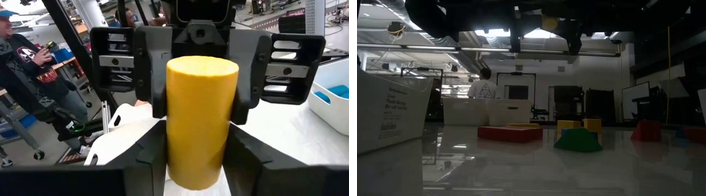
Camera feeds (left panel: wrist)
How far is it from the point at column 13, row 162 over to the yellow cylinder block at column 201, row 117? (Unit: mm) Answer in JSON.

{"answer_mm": 3375}

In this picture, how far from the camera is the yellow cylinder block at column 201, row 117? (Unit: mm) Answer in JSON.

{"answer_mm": 74}

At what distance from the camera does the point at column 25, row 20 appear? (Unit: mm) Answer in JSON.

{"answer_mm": 2900}

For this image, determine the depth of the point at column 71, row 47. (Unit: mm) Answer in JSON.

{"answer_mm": 510}

